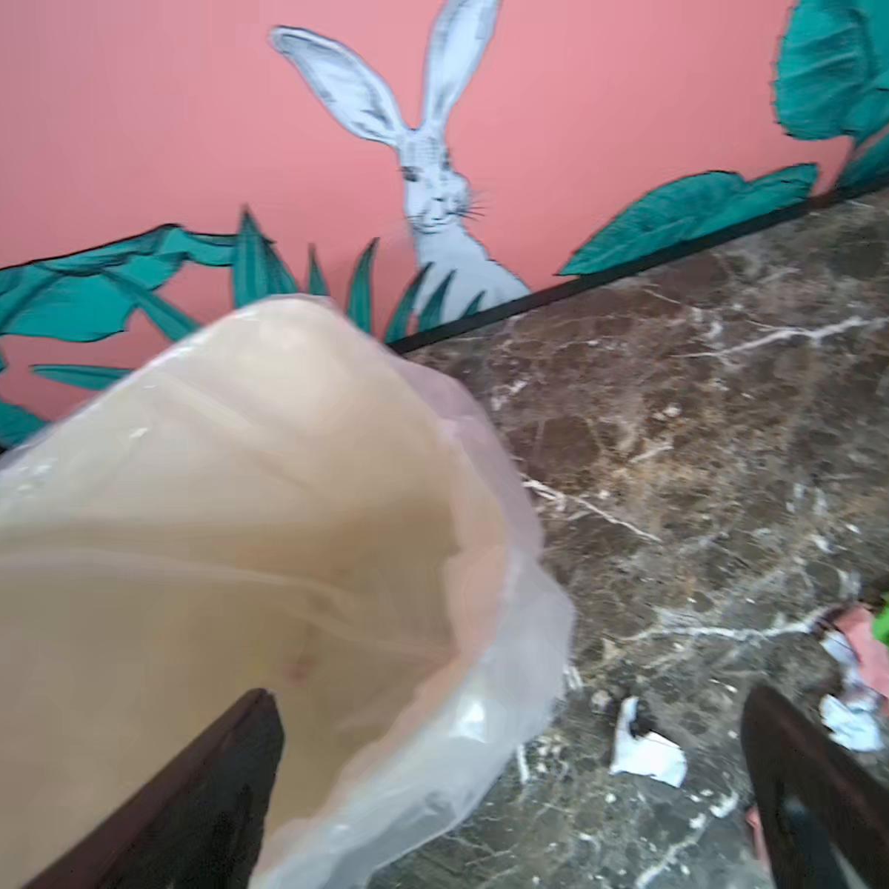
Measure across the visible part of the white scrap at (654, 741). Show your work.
Real size ≈ 4.9 cm
Opposite edges: (615, 733), (679, 747)
Size in the image = √((679 − 615)² + (747 − 733)²) = 66 px
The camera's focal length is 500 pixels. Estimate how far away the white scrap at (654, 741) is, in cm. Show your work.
Distance = focal length × real size ÷ size in the image = 500 × 4.9 ÷ 66 = 37.1 cm
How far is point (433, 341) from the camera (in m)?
0.576
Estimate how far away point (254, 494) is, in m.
0.323
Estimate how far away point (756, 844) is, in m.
0.340
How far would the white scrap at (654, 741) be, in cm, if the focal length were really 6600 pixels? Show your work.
Distance = focal length × real size ÷ size in the image = 6600 × 4.9 ÷ 66 = 490.0 cm
